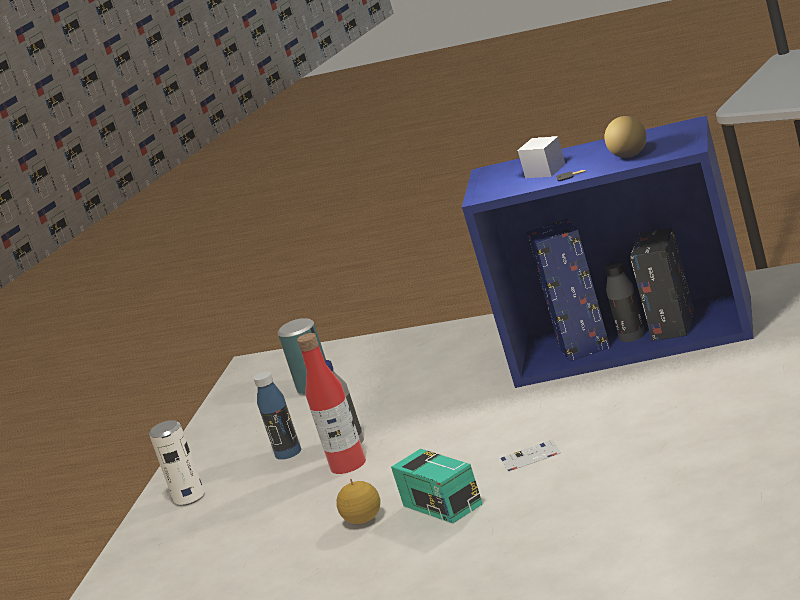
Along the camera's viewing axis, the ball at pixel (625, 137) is 3.39 m out.
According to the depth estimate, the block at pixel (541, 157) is 3.45 m from the camera.
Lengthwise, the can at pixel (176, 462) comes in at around 0.14 m.
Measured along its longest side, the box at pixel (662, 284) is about 0.18 m.
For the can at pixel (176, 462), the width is 0.05 m.
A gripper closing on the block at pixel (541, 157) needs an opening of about 0.07 m.
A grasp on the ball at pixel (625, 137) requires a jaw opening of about 0.06 m.
